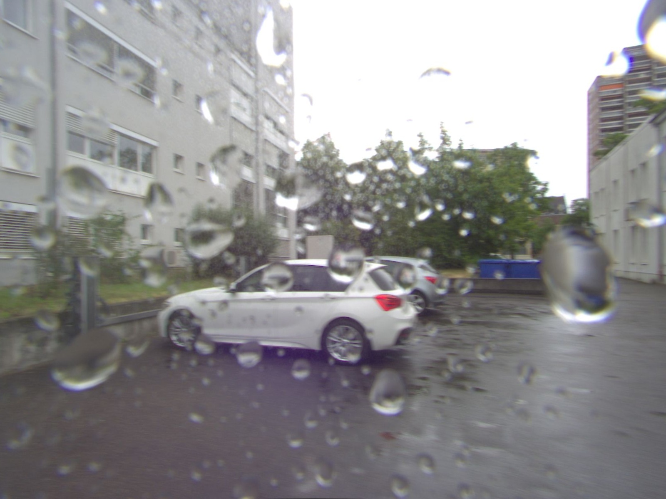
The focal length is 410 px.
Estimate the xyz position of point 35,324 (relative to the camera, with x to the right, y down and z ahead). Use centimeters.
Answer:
(-406, 99, 537)

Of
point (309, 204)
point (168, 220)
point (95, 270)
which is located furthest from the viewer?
point (309, 204)

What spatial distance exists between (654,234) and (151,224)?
26264 millimetres

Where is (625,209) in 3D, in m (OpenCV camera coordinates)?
(19.45, -2.55, 28.26)

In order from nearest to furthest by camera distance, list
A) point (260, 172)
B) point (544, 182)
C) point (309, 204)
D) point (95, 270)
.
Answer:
point (95, 270), point (260, 172), point (309, 204), point (544, 182)

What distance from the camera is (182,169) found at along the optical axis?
17822 millimetres

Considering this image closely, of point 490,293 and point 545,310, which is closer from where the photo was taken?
point 545,310

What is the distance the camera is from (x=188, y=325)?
6.44 meters

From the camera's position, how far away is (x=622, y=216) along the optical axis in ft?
96.7

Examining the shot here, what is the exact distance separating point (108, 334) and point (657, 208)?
89.5 feet

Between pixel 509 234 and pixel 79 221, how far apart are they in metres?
21.9

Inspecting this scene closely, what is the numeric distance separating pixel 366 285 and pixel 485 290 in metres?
10.6

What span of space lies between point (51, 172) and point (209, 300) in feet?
28.1

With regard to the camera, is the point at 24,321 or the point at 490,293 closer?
the point at 24,321

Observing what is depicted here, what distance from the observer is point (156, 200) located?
15.9 m

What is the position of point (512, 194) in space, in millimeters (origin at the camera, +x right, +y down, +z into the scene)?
(10000, -2926, 23443)

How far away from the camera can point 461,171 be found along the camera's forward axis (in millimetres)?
24537

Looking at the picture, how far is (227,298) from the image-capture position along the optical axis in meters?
6.22

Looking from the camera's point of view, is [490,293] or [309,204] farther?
[309,204]

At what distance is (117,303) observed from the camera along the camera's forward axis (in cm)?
685

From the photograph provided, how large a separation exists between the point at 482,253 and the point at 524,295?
10560 millimetres

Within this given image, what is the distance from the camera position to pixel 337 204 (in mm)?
40471

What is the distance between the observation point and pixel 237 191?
2235 centimetres
